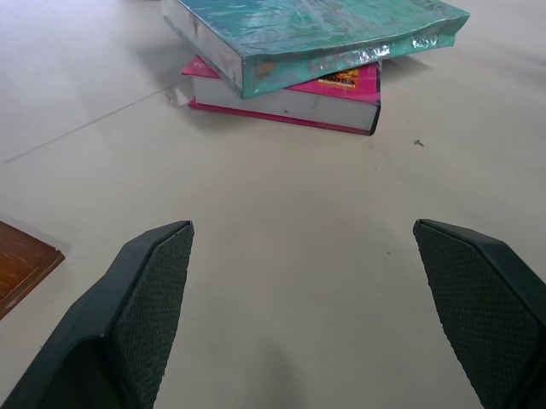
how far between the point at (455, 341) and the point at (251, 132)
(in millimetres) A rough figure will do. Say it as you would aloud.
one hundred eighty-eight millimetres
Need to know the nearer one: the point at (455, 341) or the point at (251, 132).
the point at (455, 341)
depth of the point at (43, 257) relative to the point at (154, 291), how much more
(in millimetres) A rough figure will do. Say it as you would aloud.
eighty-seven millimetres
